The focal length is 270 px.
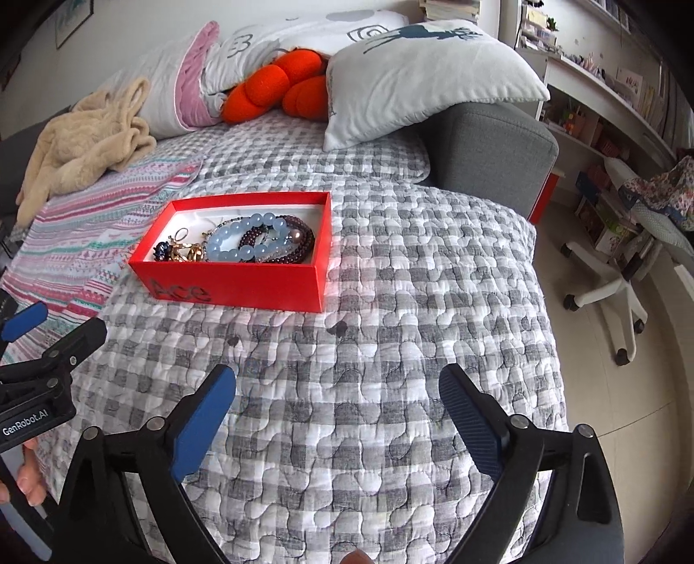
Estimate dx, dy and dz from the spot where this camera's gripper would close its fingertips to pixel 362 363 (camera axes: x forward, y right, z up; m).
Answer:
(0.062, 0.016, -0.015)

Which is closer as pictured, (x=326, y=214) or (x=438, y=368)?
(x=438, y=368)

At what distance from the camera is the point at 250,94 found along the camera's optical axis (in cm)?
53.7

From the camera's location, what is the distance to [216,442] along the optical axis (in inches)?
6.02

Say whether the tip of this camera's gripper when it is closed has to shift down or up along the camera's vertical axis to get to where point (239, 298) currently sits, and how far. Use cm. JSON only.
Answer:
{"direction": "up", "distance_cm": 3.2}

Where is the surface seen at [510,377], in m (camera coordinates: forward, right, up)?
(0.177, 0.139, -0.069)

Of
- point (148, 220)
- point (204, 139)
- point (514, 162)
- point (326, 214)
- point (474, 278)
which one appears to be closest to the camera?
point (326, 214)

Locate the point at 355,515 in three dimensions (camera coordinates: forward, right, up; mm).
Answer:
(123, 10, -139)

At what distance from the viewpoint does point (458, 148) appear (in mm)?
318

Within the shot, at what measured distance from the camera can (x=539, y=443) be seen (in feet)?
0.17

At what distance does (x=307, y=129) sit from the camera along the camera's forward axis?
1.753ft

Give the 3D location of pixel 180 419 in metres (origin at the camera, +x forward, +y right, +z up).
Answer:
(0.066, -0.050, -0.040)

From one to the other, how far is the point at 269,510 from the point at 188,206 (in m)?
0.29

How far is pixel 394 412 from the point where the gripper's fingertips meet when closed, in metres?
0.07

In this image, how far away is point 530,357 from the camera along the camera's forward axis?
7.32 inches

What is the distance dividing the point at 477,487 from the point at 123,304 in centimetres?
37.1

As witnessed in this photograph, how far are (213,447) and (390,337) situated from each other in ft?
0.52

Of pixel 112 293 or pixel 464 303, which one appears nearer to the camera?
pixel 464 303

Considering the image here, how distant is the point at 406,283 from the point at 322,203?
106 mm

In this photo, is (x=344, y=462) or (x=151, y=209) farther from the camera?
(x=151, y=209)

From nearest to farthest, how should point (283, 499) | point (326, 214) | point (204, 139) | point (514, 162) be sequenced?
point (283, 499)
point (326, 214)
point (514, 162)
point (204, 139)

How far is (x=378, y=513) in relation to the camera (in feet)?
0.40

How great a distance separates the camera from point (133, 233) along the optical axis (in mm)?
374

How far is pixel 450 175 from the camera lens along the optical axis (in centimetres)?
35.7

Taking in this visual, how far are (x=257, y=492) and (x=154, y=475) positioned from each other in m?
0.12

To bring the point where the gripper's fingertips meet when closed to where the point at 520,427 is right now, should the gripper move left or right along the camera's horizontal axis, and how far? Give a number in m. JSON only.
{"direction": "right", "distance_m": 0.054}

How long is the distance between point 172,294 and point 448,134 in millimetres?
415
